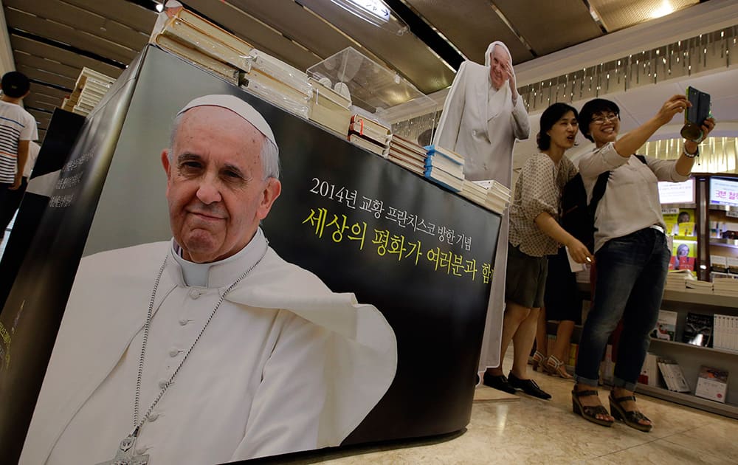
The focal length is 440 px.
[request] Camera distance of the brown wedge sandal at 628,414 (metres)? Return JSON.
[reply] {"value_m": 1.96}
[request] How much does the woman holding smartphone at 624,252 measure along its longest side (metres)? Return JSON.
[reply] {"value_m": 1.48}
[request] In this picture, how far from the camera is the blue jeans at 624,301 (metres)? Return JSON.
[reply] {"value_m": 1.97}
